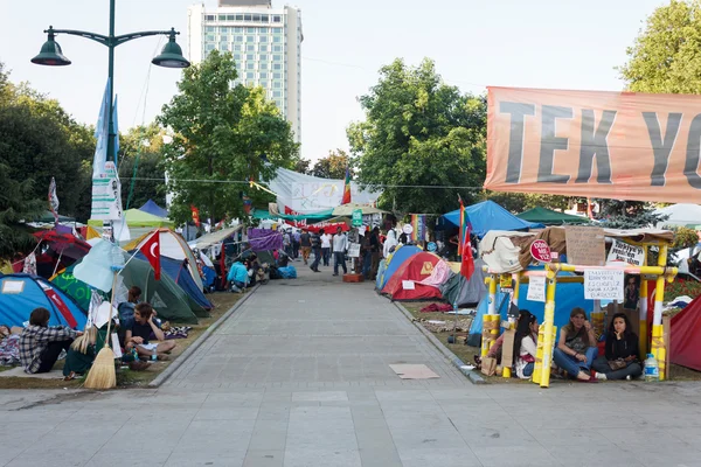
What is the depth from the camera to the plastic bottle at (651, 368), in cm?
1123.4
